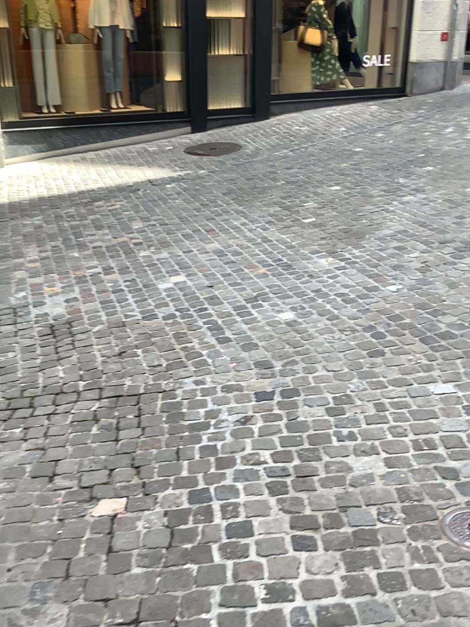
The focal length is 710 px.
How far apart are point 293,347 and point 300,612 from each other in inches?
71.0

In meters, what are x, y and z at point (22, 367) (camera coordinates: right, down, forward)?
(-1.11, 0.28, 3.70)

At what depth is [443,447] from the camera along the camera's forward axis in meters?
2.63

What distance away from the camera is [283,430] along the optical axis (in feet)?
9.35

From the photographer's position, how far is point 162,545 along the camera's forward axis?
2246 mm

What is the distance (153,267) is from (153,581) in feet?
10.3

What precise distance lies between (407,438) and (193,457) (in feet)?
2.71

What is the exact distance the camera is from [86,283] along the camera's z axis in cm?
483

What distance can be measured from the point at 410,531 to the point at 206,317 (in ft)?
6.95

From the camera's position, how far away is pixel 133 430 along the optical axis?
297 centimetres

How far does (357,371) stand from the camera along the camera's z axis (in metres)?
3.29

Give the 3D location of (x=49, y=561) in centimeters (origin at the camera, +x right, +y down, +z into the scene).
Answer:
(-58, 78, 220)

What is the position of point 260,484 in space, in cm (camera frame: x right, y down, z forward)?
(9, 61, 252)

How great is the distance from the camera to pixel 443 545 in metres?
2.12

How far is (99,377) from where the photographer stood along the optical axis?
11.5 ft

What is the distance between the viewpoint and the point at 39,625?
1.94m
